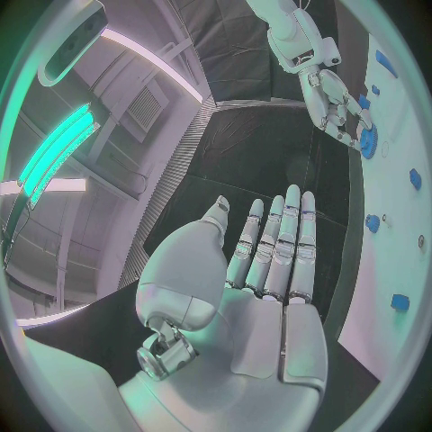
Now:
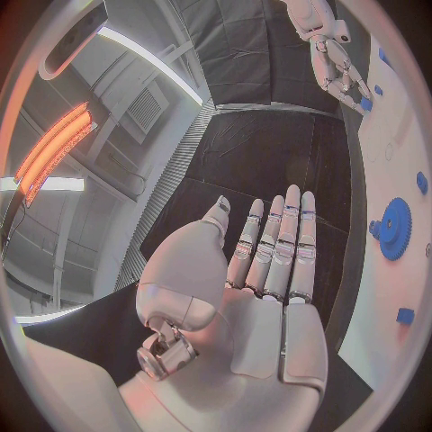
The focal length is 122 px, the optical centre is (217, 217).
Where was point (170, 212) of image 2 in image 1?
[172, 210]
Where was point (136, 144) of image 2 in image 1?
[137, 143]
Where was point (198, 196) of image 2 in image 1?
[200, 193]
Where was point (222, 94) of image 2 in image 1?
[222, 91]
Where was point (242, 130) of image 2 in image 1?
[243, 126]
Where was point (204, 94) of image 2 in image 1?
[204, 91]
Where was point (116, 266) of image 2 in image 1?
[119, 265]
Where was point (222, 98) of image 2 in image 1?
[222, 95]
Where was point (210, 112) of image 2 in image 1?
[210, 109]
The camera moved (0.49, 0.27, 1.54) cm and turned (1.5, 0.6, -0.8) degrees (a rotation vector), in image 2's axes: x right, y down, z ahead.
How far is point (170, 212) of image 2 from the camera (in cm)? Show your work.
Match in image 1: (172, 210)
Lens distortion: small
With the camera's turn undone = (172, 210) rotated by (-1.5, -0.6, 0.8) degrees = (171, 213)
Disparity in x = 171 - 170 = 1 px, too small to triangulate
Estimated depth ≈ 103.5 cm
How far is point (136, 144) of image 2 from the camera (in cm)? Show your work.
Match in image 1: (137, 143)
Lens distortion: too large to triangulate
Estimated depth ≈ 155.8 cm
